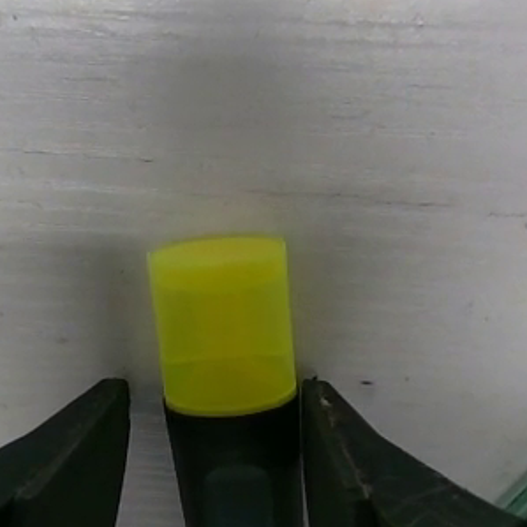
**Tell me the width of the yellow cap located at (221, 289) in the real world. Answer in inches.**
About 1.0 inches.

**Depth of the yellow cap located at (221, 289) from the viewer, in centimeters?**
Roughly 12.4 centimeters.

